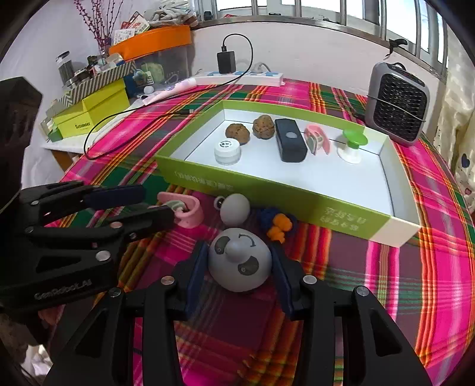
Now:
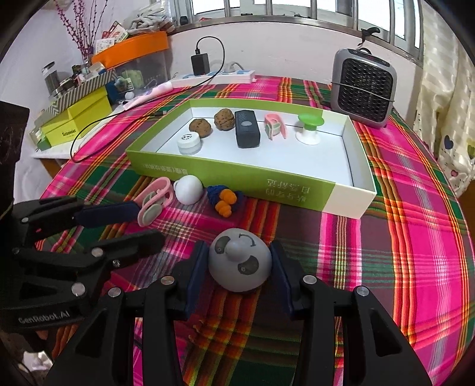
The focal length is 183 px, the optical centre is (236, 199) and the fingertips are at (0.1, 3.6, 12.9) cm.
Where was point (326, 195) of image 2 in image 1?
[377, 226]
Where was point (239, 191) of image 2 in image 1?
[291, 215]
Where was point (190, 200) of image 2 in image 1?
[235, 222]
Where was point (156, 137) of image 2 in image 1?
[188, 140]
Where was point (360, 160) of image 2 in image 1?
[402, 186]
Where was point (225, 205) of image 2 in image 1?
[279, 231]
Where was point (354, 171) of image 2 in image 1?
[394, 196]
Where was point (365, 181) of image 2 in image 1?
[408, 210]
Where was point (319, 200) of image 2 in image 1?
[369, 230]
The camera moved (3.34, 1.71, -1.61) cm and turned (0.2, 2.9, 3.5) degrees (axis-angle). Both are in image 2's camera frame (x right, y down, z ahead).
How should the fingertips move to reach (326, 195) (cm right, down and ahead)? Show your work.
Same point in image 1: (377, 226)
Lens distortion: too large to triangulate
Depth by eye: about 12.7 cm
Right of the camera: about 6.8 cm
Down from the camera: about -0.3 cm
From the fingertips = (right, down, depth) - fingertips = (6.8, -0.3, 12.7) - (0.1, 3.6, 12.9) = (6.7, -3.9, -0.2) cm
Between the fingers? no
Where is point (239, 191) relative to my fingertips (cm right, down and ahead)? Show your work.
Same point in image 1: (291, 215)
Lens distortion: small
With the camera's turn undone = (291, 215) rotated by (-0.2, -2.9, -3.5) degrees = (282, 212)
Shift in x = 282 - 239 = 43 px
Pixels from centre = 282 - 236 = 46 px
Depth = (focal length * move right - pixels from centre * move ahead) / shift = (183 * 3.34 - 46 * (-1.61)) / 43 = (611.22 - (-74.06)) / 43 = 685.28 / 43 = 15.9 cm
Right of the camera = (x - centre x) * depth / focal length = (239 - 236) * 15.9 / 183 = 0.3 cm
Down from the camera = (y - centre y) * depth / focal length = (191 - 199) * 15.9 / 183 = -0.7 cm
From the fingertips = (right, down, depth) - fingertips = (0.3, -0.7, 15.9) - (0.1, 3.6, 12.9) = (0.2, -4.3, 3.0) cm
Between the fingers? no
